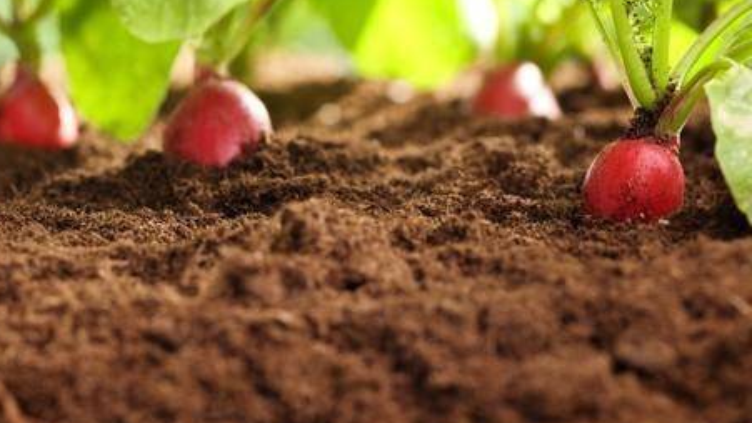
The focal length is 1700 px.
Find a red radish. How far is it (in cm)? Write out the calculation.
Location: (217, 124)
Endpoints: (164, 142), (265, 107)
Size in pixels = sqrt((265 - 164)^2 + (142 - 107)^2) = 107 px
Real size: about 2.7 cm
Depth = focal length * real size / size in pixels = 1700 * 2.7 / 107 = 42.9 cm
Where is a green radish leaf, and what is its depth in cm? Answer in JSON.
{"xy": [112, 67], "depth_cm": 49.2}
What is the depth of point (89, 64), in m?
0.499
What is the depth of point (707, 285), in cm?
34.0
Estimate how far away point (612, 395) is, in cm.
32.0
